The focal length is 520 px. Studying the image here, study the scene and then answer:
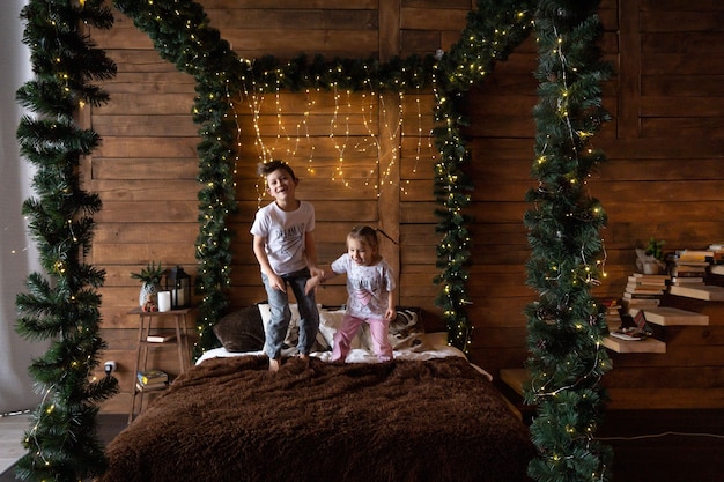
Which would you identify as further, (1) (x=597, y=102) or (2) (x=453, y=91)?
(2) (x=453, y=91)

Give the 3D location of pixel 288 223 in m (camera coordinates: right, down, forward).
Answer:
(-0.46, -0.11, 3.27)

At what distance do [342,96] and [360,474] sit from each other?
117 inches

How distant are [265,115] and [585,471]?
3371 mm

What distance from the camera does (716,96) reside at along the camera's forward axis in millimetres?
4293

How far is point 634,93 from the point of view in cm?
430

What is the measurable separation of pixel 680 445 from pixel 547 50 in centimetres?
296

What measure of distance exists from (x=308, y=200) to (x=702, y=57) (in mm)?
3462

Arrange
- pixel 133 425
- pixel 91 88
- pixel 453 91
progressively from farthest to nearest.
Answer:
pixel 453 91
pixel 133 425
pixel 91 88

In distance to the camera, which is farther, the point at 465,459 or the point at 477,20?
the point at 477,20

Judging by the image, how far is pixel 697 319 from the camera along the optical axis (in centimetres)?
367

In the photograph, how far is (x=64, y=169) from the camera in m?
1.82

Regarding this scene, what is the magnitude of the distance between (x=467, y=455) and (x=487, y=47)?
2.38 meters

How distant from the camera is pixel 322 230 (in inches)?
167

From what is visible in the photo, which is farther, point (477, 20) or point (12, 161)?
point (12, 161)

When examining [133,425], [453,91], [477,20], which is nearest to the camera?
[133,425]

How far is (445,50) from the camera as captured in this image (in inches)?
167

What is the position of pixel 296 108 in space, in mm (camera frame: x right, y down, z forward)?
(-531, -1081, 4211)

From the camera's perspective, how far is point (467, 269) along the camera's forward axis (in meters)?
4.15

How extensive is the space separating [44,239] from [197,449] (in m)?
1.04

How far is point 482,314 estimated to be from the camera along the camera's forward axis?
170 inches

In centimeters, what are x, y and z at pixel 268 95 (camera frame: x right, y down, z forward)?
(-75, -118, 419)

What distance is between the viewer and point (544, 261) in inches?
82.4
